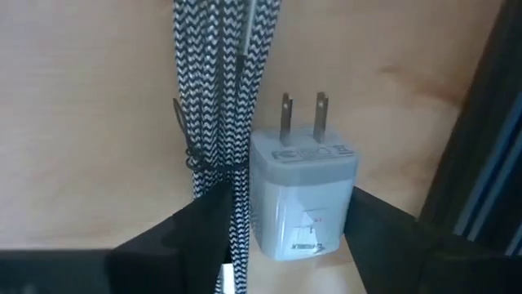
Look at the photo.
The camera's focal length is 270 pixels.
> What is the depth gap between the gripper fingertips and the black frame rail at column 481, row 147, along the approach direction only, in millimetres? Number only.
18
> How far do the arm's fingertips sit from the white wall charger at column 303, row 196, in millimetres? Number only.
30
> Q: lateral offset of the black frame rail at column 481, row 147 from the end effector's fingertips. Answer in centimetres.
right by 9.3
